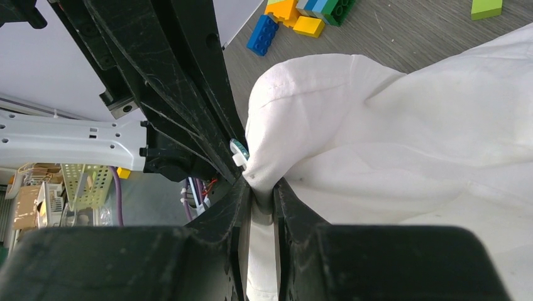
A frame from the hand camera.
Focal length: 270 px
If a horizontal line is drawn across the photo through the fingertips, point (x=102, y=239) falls below it.
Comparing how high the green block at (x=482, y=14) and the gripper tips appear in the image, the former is higher.
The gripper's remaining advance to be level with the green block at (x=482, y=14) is 8.3 inches.
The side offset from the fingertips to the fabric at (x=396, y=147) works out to 4.5 inches to the right.
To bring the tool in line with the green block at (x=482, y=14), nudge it right.
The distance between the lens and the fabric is 9.3 inches.
